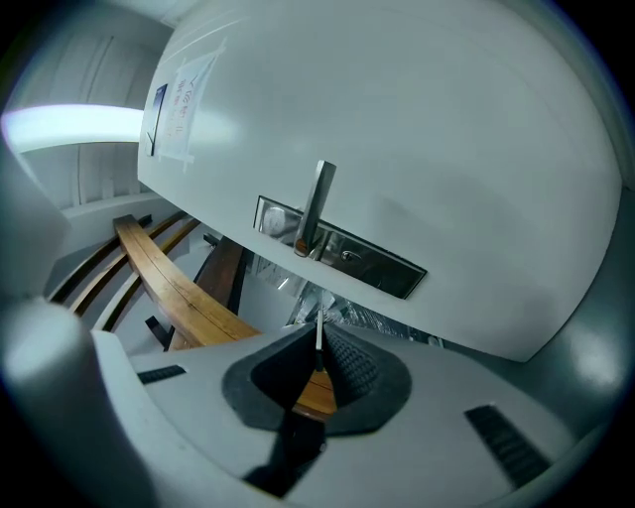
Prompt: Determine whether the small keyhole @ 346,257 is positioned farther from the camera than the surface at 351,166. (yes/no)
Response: Yes

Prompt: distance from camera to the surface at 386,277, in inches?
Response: It's roughly 10.2 in from the lens.

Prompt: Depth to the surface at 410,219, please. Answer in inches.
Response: Roughly 8.4 in from the viewpoint.

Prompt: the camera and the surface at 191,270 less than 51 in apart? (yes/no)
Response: No

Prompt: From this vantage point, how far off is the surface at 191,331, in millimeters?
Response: Maybe 360 mm.

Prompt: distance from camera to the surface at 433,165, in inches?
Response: Approximately 6.7 in.

